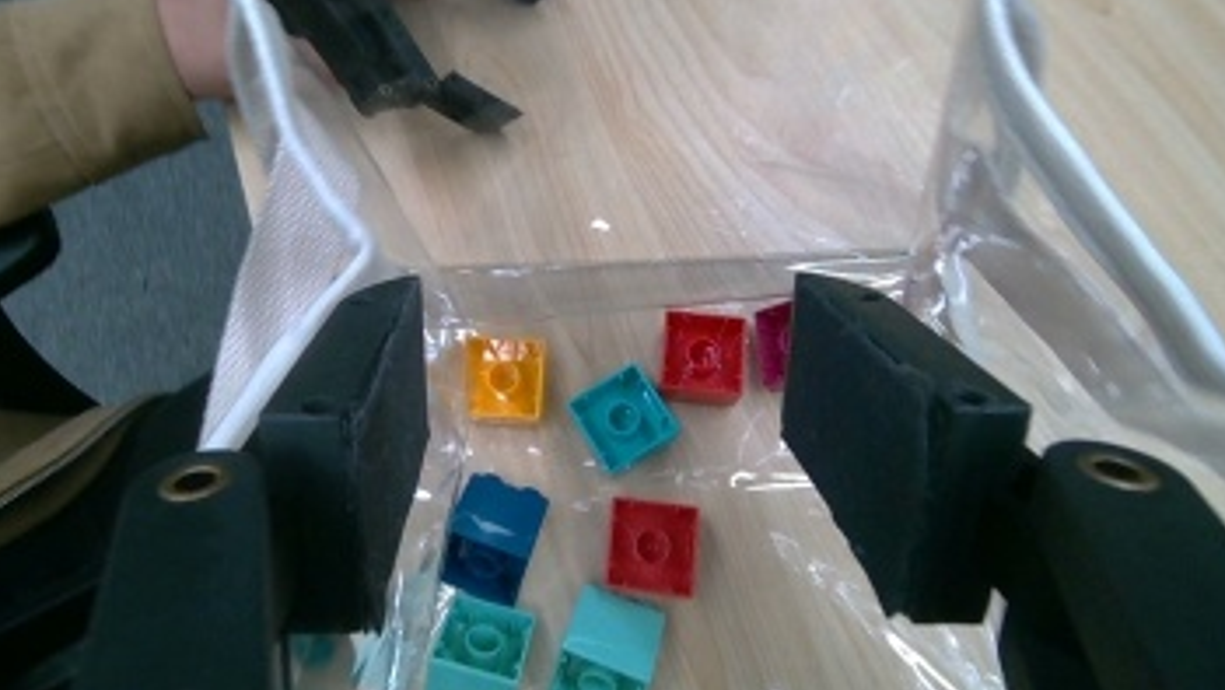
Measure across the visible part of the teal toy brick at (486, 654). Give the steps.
True size: about 3.0 cm
Edge pixels: (438, 643), (523, 664)
Size in pixels = sqrt((523 - 438)^2 + (664 - 643)^2) = 88 px
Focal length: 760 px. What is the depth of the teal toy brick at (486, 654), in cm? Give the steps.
Distance from the camera = focal length * true size / size in pixels = 760 * 3.0 / 88 = 25.9 cm
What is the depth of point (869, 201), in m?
0.337
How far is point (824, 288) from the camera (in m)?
0.096
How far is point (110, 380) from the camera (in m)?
1.034
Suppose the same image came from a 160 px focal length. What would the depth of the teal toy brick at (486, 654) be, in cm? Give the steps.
Distance from the camera = focal length * true size / size in pixels = 160 * 3.0 / 88 = 5.5 cm
